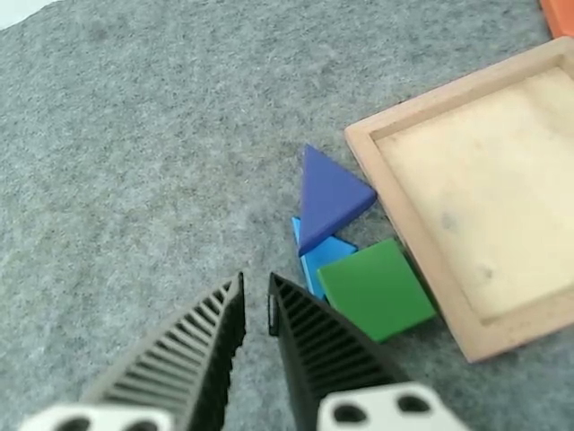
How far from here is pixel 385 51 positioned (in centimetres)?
24.1

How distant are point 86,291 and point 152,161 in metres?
0.082

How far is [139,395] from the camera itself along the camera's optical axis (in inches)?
3.20

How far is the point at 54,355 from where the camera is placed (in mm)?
194

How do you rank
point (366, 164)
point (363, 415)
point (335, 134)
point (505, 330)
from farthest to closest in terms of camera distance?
point (335, 134) > point (366, 164) > point (505, 330) > point (363, 415)

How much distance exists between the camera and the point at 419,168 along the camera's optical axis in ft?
0.644

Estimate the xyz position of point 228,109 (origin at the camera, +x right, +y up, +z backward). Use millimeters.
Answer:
(-35, 66, -249)

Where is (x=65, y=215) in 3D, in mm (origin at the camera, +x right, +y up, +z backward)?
(-128, 1, -237)

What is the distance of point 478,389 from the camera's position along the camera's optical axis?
0.482ft

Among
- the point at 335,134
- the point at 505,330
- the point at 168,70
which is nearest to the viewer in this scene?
the point at 505,330

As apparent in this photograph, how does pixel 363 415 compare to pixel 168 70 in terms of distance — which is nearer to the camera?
pixel 363 415

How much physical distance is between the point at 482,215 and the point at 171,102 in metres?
0.196

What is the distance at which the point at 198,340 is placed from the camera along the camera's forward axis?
98mm

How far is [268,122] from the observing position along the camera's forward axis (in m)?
0.235

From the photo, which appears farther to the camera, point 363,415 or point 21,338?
point 21,338

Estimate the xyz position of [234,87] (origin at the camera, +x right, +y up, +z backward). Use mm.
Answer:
(-32, 82, -257)

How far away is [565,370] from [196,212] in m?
0.173

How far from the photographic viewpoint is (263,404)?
161 mm

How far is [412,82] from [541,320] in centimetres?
13.7

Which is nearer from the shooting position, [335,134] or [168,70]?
[335,134]

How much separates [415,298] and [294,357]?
78mm

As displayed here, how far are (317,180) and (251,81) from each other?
0.319 ft

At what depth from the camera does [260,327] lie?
177 millimetres
